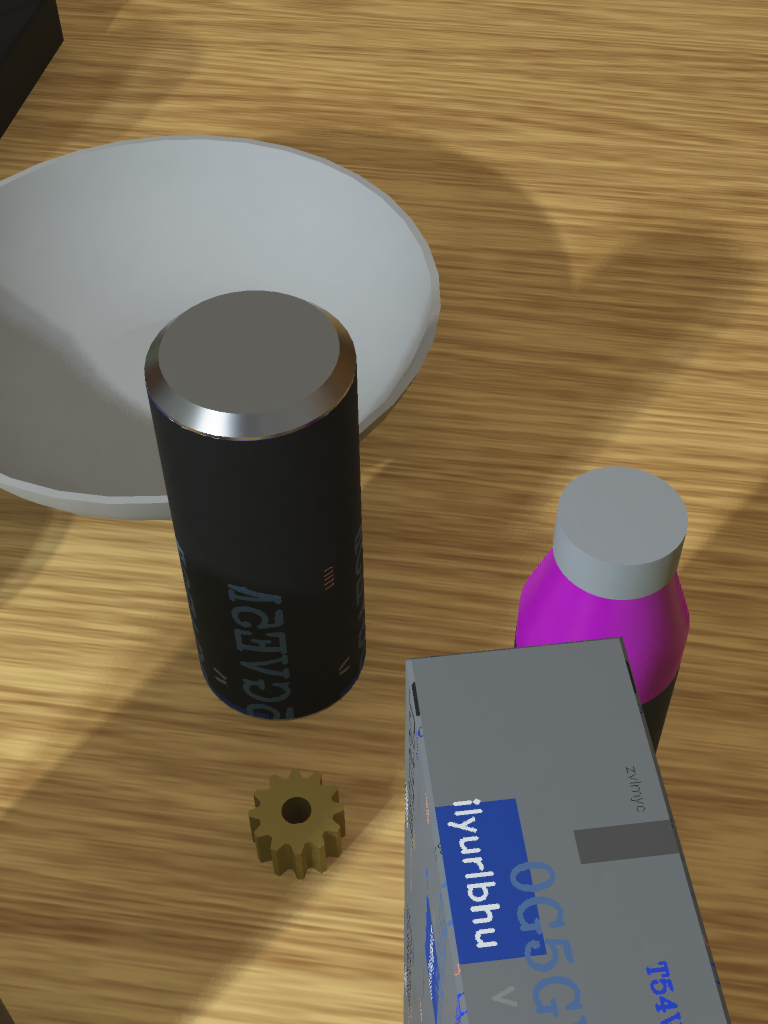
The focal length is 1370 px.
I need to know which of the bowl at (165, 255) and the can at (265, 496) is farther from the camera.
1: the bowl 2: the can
1
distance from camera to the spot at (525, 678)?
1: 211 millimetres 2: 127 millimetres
1
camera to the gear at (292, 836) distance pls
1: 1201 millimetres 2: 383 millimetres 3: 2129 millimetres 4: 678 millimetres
2
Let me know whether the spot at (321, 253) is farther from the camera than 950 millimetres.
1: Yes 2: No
2
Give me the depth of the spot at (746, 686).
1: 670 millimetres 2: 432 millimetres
2
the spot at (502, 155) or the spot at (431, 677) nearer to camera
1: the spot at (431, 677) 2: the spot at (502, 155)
1
